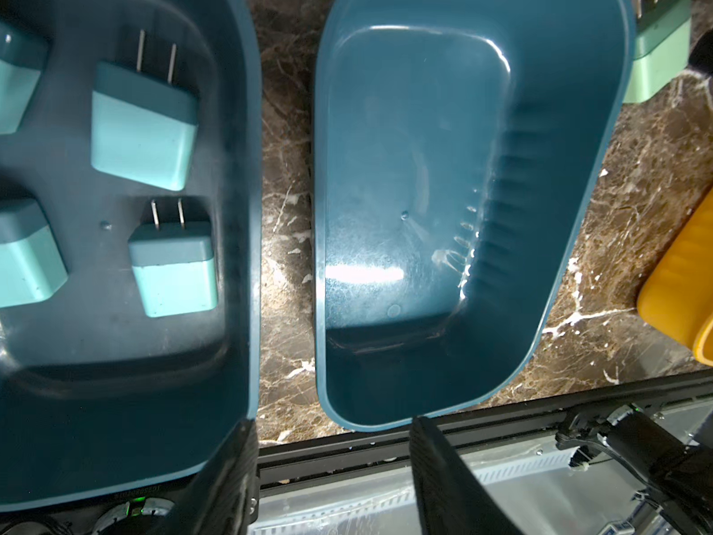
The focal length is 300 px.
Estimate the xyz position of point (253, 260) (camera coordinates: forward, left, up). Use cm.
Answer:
(13.0, 4.7, 0.3)

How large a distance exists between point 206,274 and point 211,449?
0.09m

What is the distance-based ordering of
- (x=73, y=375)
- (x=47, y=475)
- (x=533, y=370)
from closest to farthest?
1. (x=47, y=475)
2. (x=73, y=375)
3. (x=533, y=370)

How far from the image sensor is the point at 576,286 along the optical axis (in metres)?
0.33

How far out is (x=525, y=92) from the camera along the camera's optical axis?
20.6cm

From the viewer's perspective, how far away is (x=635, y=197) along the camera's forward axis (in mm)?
309

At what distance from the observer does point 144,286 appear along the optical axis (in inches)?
6.02

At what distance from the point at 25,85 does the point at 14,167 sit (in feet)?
0.14

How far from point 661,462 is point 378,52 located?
547 mm

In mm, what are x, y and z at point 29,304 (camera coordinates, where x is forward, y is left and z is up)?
(160, 192, -21)

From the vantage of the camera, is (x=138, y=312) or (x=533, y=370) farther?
(x=533, y=370)

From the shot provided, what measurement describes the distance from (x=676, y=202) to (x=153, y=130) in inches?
18.20

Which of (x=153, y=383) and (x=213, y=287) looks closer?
(x=213, y=287)

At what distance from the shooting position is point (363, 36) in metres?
0.17

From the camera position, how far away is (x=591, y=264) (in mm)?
327

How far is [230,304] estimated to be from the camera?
201 mm

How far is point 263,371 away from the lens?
0.24 m

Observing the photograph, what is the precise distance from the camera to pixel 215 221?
0.585ft

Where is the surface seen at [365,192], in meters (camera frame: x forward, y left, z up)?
(0.207, -0.005, 0.048)

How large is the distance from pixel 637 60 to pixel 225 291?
0.31 m

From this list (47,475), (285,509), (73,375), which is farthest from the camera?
(285,509)

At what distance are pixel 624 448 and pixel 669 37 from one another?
450mm
